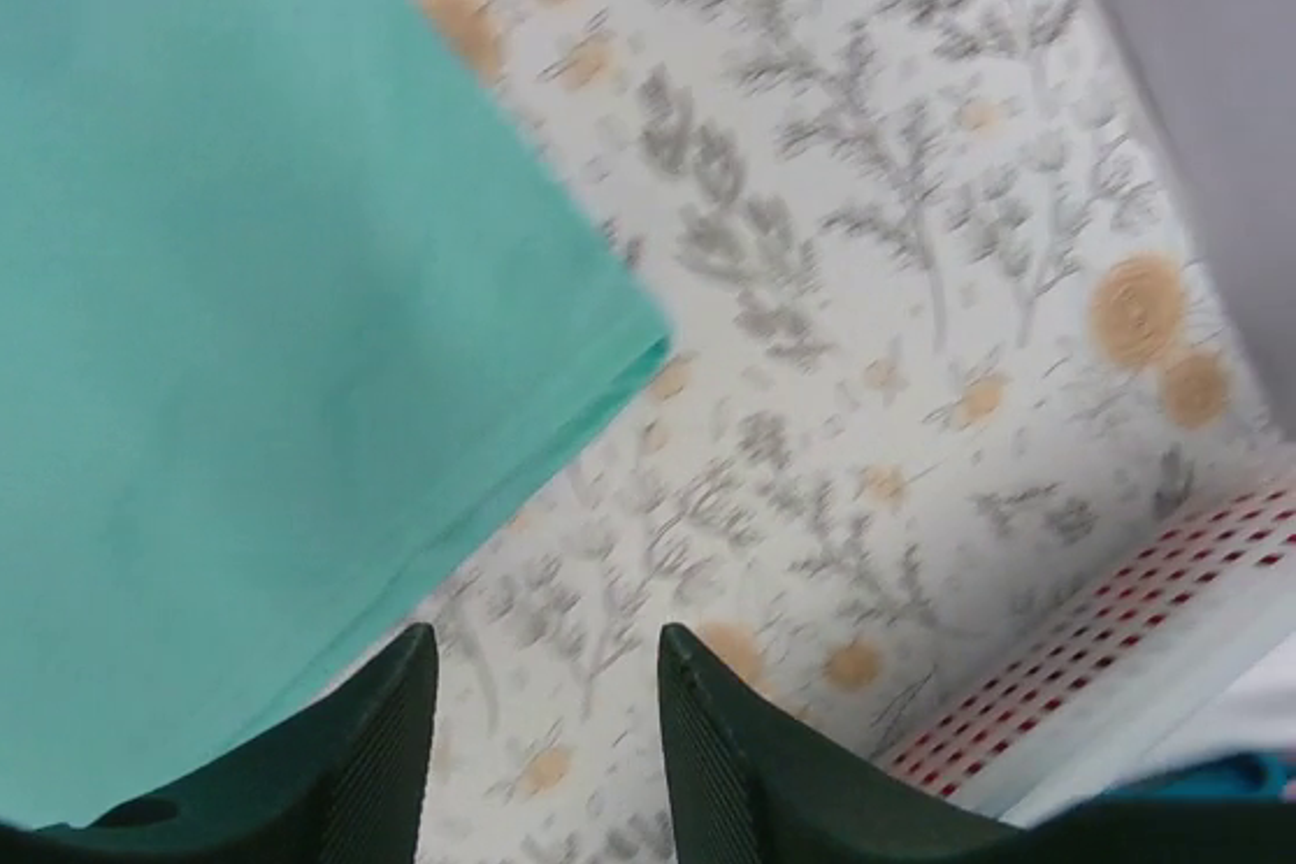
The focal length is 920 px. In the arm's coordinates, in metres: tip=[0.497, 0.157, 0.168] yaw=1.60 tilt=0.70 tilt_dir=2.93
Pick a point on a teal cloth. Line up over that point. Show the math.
Teal cloth: pixel (210, 312)
Going straight down, the gripper lands at: (461, 493)
Gap right in the picture ≈ -0.073 m
Gap up in the picture ≈ 0.057 m
Picture right, in the arm's axes = (cos(yaw), sin(yaw)) = (cos(1.60), sin(1.60)) = (-0.029, 1.000)
Picture up, in the arm's axes = (-sin(yaw), cos(yaw)) = (-1.000, -0.029)
Move = gap right × picture right + gap up × picture up = -0.073 × (-0.029, 1.000) + 0.057 × (-1.000, -0.029) = (-0.055, -0.075) m
New position = tip + move = (0.497, 0.157) + (-0.055, -0.075) = (0.442, 0.082) m
Distance to move = √((-0.055)² + (-0.075)²) = 0.093 m
Lined up before the move (within 0.02 m)? 0.093 ≥ 0.02, so no
